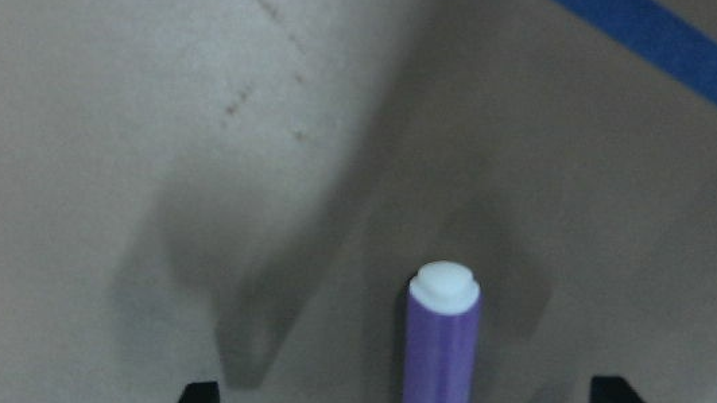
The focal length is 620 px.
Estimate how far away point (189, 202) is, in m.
0.136
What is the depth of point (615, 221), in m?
0.140
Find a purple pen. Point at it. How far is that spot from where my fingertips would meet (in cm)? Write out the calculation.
Where the fingertips would meet: at (401, 395), depth ≈ 16.0 cm
Purple pen: at (444, 310), depth ≈ 13.5 cm
Forward = object depth − fingertip depth = 13.5 − 16.0 = -2.5 cm
Right of the fingertips ≈ 0.7 cm
Down from the fingertips ≈ -2.7 cm
Distance = √(forward² + right² + down²) = √((-2.5)² + 0.7² + (-2.7)²) = 3.7 cm
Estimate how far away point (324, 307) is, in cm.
14.7
